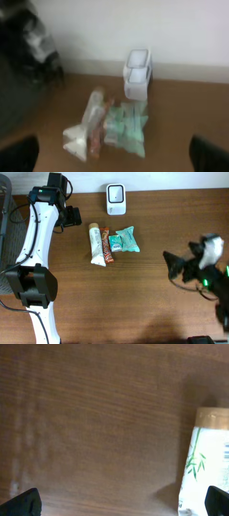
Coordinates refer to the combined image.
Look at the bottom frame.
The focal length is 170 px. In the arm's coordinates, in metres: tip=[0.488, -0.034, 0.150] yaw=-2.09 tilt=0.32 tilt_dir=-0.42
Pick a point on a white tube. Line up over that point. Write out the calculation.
White tube: at (206, 465)
Spot straight below the gripper: (127, 445)
Error right in the image ≈ 0.098 m
Error up in the image ≈ -0.015 m
Image right, in the arm's axes = (cos(yaw), sin(yaw)) = (cos(-2.09), sin(-2.09)) = (-0.496, -0.868)
Image up, in the arm's axes = (-sin(yaw), cos(yaw)) = (0.868, -0.496)
Move = error right × image right + error up × image up = 0.098 × (-0.496, -0.868) + (-0.015) × (0.868, -0.496) = (-0.062, -0.078) m
Target = tip + move = (0.488, -0.034) + (-0.062, -0.078) = (0.426, -0.112) m
Length of the move = √((-0.062)² + (-0.078)²) = 0.100 m
Lined up before the move (within 0.02 m)? 0.100 ≥ 0.02, so no
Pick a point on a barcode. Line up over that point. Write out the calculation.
Barcode: at (227, 453)
Spot straight below the gripper: (127, 445)
Error right in the image ≈ 0.120 m
Error up in the image ≈ 0.001 m
Image right, in the arm's axes = (cos(yaw), sin(yaw)) = (cos(-2.09), sin(-2.09)) = (-0.496, -0.868)
Image up, in the arm's axes = (-sin(yaw), cos(yaw)) = (0.868, -0.496)
Move = error right × image right + error up × image up = 0.120 × (-0.496, -0.868) + 0.001 × (0.868, -0.496) = (-0.059, -0.105) m
Target = tip + move = (0.488, -0.034) + (-0.059, -0.105) = (0.429, -0.139) m
Length of the move = √((-0.059)² + (-0.105)²) = 0.120 m
Lined up before the move (within 0.02 m)? 0.120 ≥ 0.02, so no
